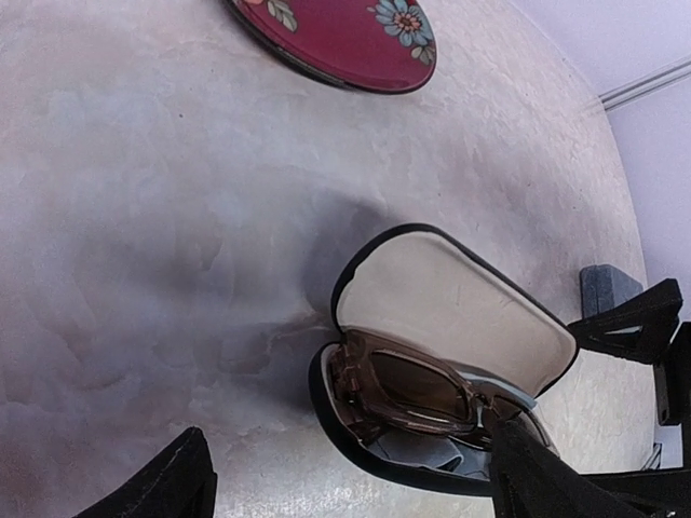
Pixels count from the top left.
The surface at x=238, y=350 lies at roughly 0.14 m from the camera.
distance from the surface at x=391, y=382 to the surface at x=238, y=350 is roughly 0.06 m
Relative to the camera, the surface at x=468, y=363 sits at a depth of 0.19 m.
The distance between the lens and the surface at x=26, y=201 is 0.10 m.
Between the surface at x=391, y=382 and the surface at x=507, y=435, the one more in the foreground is the surface at x=507, y=435.
